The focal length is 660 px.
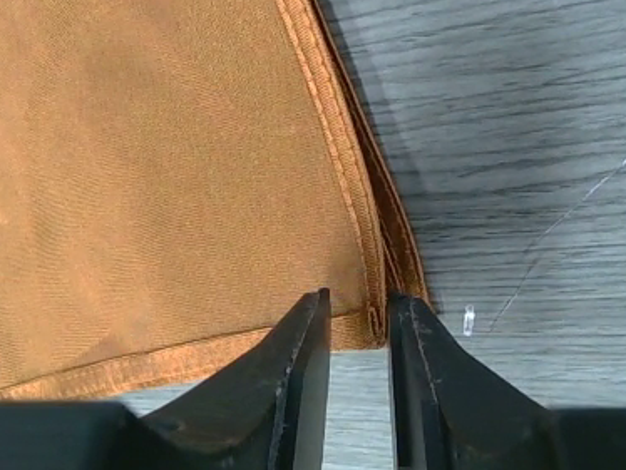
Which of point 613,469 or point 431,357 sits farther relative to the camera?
point 431,357

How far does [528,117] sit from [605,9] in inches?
0.99

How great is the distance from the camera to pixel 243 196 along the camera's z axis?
16.7 cm

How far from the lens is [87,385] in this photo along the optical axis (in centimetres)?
22.1

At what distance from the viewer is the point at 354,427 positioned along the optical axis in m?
0.19

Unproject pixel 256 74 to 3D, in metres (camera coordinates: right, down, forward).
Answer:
(-0.013, -0.037, 0.152)

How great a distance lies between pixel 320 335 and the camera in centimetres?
12.5

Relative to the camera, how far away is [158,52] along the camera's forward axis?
0.16m

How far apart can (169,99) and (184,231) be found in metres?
0.04

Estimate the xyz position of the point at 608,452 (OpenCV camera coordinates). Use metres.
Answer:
(0.015, 0.011, 0.032)

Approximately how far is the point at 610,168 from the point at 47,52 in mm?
140

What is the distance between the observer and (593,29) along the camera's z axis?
0.12 metres

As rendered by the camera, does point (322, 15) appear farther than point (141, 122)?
No

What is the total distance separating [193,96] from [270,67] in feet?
0.07

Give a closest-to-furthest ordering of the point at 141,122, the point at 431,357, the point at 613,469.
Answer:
the point at 613,469 → the point at 431,357 → the point at 141,122

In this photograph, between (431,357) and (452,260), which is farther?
(452,260)

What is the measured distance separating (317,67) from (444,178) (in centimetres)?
3.7

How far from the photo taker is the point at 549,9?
122 mm

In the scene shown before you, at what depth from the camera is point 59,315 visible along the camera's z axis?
21.3 centimetres

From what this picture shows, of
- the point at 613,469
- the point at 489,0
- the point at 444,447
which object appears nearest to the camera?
the point at 613,469

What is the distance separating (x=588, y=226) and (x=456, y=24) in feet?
0.17

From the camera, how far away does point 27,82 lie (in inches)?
7.12

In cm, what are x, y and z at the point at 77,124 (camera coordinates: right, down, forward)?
(-6.2, -2.9, 17.9)
